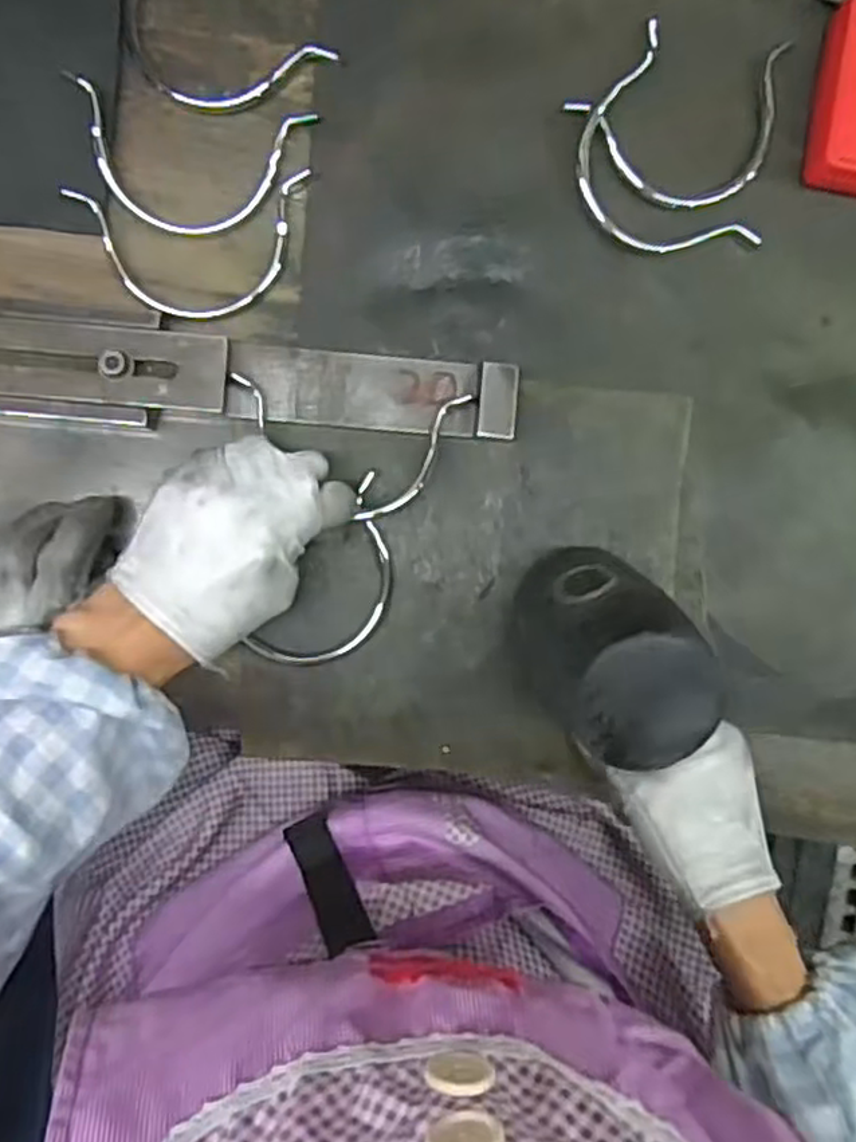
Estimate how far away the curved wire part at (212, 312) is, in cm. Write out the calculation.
Edge pixels: (60, 195), (311, 174)
True size: about 13.2 cm
Size in pixels = sqrt((311 - 60)^2 + (195 - 174)^2) = 252 px
Focal length: about 860 px
Distance from the camera = focal length * true size / size in pixels = 860 * 13.2 / 252 = 45.0 cm
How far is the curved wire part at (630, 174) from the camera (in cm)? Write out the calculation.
Edge pixels: (655, 18), (655, 256)
True size: about 12.4 cm
Size in pixels = 256 - 18 = 238 px
Distance from the camera = focal length * true size / size in pixels = 860 * 12.4 / 238 = 44.8 cm
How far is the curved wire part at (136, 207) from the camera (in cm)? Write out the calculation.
Edge pixels: (67, 77), (319, 118)
True size: about 13.3 cm
Size in pixels = sqrt((319 - 67)^2 + (118 - 77)^2) = 255 px
Distance from the camera = focal length * true size / size in pixels = 860 * 13.3 / 255 = 44.9 cm
